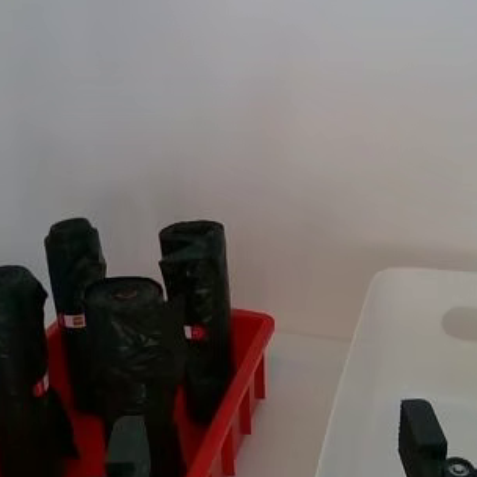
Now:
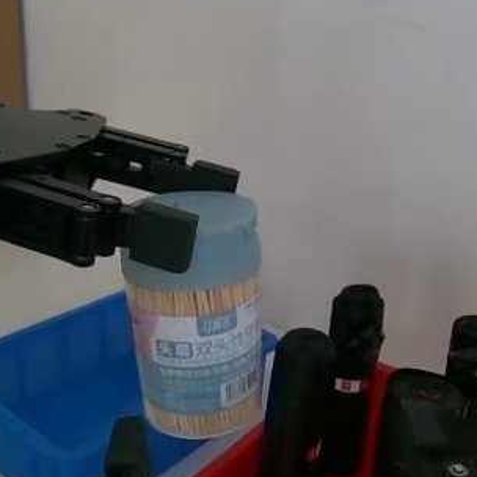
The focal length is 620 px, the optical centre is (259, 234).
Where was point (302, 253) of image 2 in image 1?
[33, 213]
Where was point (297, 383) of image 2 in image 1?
out of view
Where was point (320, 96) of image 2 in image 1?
[11, 46]
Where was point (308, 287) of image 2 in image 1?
hidden
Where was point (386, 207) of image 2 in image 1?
[102, 148]
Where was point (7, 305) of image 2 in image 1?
out of view
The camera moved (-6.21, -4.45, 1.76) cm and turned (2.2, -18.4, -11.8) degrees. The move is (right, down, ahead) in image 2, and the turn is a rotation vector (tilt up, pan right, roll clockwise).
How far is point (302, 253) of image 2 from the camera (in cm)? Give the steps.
In image 1: (33, 213)
Lens distortion: small
Without the rotation = (33, 213) rotated by (-2.2, 18.4, 11.8) degrees = (246, 214)
Parallax in x = 246 − 302 = -56 px
Pixels from centre = 246 − 259 = -13 px
Depth = (focal length × move right − pixels from centre × move ahead) ÷ parallax = (620 × (-6.21) − (-13) × 1.76) ÷ (-56) = (-3850.2 − (-22.88)) ÷ (-56) = -3827.32 ÷ (-56) = 68.3 cm
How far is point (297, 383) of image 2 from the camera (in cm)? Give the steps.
In image 1: out of view, so can't triangulate
Depth ≈ 37.0 cm
